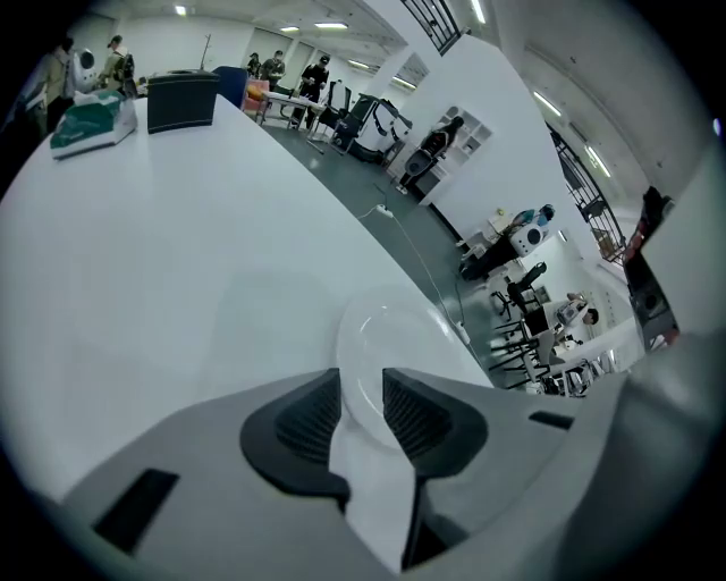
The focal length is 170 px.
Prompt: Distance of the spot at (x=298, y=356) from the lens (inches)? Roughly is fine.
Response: 4 in

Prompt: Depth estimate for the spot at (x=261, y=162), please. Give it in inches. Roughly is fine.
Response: 7 in

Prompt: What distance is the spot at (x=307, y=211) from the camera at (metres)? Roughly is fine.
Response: 0.17 m

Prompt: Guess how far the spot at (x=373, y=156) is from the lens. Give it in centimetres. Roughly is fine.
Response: 268 cm

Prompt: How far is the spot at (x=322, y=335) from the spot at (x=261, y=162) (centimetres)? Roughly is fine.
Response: 23 cm

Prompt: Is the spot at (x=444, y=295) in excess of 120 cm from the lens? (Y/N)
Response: Y

